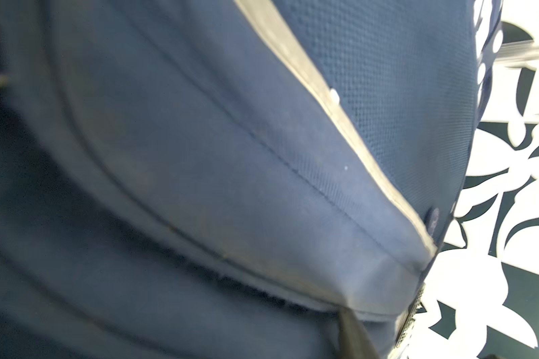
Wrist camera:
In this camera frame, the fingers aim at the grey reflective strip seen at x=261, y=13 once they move up.
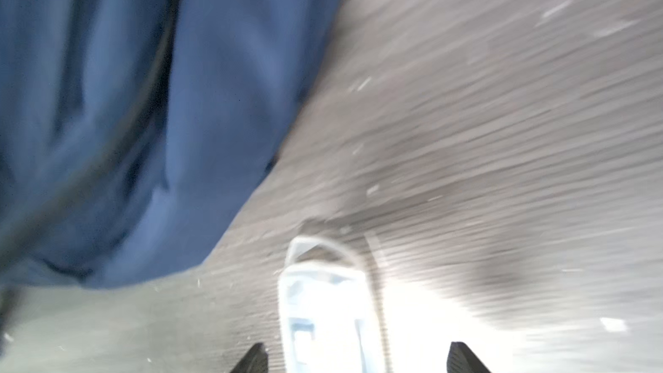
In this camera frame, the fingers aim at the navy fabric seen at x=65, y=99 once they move up.
